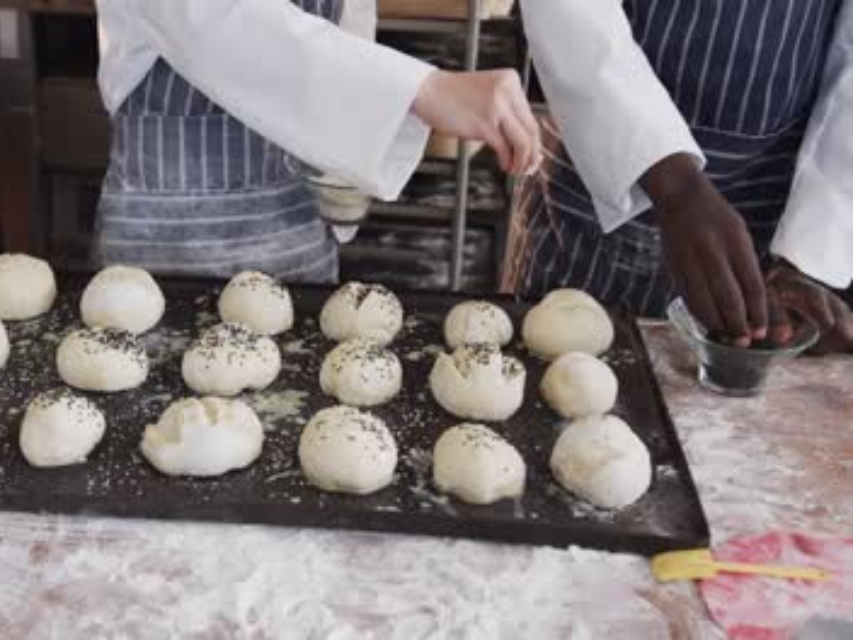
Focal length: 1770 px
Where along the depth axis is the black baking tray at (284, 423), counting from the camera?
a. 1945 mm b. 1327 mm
b
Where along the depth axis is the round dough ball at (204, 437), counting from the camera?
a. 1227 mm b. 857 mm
a
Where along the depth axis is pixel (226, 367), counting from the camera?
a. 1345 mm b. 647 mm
a
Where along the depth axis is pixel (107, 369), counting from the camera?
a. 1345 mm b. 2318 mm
a
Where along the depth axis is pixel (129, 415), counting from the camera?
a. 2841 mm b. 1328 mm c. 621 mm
b
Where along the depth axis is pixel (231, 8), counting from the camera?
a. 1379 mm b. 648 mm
a
